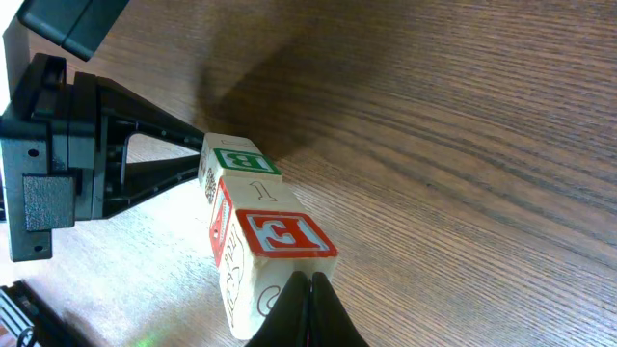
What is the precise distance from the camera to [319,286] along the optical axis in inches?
3.15

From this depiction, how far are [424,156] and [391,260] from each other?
0.192 ft

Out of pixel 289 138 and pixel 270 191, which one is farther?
pixel 289 138

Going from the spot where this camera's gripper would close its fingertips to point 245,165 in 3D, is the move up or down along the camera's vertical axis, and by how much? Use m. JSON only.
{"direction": "up", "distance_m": 0.038}

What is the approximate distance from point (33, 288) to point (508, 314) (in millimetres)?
522

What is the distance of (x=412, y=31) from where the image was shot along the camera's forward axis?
14.8 cm

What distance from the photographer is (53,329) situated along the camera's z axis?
0.375 m

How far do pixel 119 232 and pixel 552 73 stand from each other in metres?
0.333

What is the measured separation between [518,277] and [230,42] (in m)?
0.202

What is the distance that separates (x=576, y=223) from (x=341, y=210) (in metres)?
0.104

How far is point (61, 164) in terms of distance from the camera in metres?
0.122

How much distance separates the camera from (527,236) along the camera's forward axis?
0.137m

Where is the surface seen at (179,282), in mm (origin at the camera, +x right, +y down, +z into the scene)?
(-104, 91, 257)

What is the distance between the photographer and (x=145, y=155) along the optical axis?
0.836 feet

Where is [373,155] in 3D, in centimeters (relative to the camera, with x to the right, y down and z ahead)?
(3.6, -0.9, 16.5)

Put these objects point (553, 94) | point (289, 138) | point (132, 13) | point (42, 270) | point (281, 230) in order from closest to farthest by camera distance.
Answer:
1. point (281, 230)
2. point (553, 94)
3. point (289, 138)
4. point (132, 13)
5. point (42, 270)

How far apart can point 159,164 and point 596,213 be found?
0.223m

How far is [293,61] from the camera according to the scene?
7.05 inches

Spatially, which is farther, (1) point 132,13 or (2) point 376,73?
(1) point 132,13

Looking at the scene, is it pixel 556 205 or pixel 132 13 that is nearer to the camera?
pixel 556 205

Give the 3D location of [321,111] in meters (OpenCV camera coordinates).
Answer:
(0.009, -0.034, 0.175)

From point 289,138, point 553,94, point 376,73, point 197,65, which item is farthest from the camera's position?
point 197,65

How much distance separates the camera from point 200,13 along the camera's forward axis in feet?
0.680

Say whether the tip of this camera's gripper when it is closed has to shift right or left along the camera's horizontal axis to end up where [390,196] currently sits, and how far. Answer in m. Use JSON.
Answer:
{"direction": "right", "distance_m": 0.045}

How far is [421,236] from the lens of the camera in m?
0.159

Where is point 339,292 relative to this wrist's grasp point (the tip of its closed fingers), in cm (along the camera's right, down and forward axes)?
(2.0, 3.7, 9.1)

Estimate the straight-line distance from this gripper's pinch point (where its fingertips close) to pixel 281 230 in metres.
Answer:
0.020
